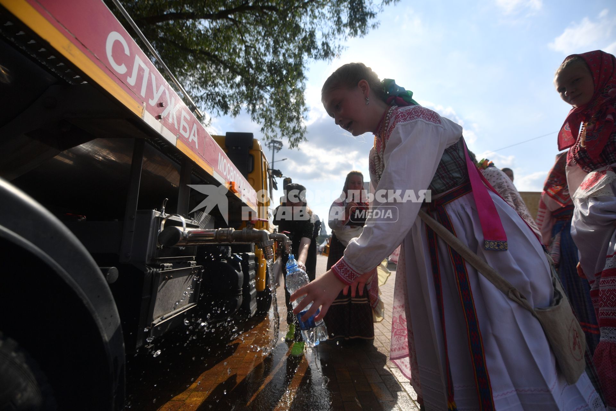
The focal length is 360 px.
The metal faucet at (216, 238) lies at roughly 4.1 feet from the camera.
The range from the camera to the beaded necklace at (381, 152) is 3.8 feet.
